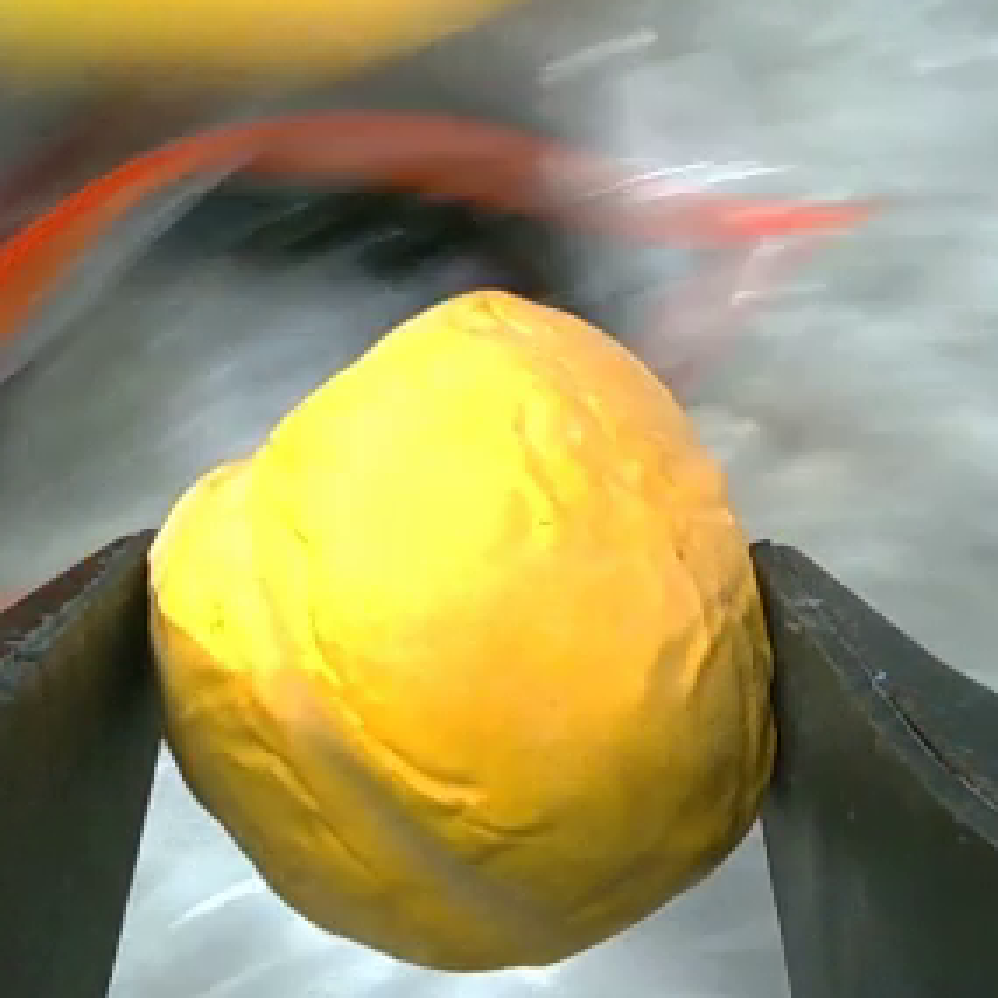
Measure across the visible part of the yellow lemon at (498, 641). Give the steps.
Actual span ≈ 5.8 cm
Edges: (240, 841), (719, 471)
Span in pixels = √((719 - 240)² + (841 - 471)²) = 605 px
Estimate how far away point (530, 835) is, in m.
0.114
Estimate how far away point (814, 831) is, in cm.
11.4
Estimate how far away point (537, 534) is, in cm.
11.9
